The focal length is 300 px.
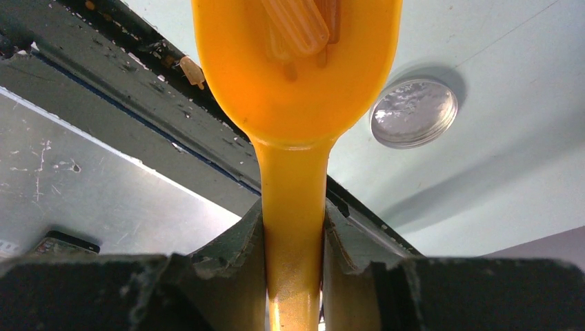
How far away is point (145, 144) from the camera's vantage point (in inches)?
12.96

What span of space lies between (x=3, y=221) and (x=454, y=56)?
62.4 centimetres

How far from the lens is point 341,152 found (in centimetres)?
35.2

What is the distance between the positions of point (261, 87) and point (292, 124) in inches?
0.64

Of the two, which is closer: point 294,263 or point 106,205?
point 294,263

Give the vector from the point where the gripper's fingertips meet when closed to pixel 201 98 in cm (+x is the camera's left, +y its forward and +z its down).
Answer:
(9.4, 15.1, -8.7)

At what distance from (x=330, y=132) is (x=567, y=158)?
1.407 feet

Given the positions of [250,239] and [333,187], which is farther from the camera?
[333,187]

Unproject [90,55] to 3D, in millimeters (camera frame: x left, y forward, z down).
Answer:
(178, 256, -96)

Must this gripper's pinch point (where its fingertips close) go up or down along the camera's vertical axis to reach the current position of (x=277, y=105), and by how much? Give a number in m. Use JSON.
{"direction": "up", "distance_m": 0.038}

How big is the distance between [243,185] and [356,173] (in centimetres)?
14.5

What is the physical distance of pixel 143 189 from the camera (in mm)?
388

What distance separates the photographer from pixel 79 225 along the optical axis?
17.56 inches

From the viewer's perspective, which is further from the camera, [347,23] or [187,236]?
[187,236]

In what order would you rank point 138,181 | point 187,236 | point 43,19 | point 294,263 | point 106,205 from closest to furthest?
point 294,263
point 43,19
point 138,181
point 106,205
point 187,236

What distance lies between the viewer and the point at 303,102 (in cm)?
9.8

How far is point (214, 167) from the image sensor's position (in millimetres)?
359

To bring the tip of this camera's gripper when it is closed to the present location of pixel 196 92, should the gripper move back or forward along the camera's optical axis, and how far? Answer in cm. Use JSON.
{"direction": "forward", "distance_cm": 14.9}

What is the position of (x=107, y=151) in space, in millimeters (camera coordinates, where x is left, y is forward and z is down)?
(214, 337, -17)

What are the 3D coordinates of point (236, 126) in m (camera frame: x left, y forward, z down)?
(0.064, 0.323, -0.043)

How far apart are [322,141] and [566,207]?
1.776 ft

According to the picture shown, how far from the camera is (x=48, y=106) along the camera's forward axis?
29.0 centimetres

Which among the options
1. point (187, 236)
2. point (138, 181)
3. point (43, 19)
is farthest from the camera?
point (187, 236)

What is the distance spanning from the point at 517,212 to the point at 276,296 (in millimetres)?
487

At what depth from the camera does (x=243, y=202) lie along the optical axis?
41.1cm

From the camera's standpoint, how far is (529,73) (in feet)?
0.91

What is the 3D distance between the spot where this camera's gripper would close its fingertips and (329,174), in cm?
23.5
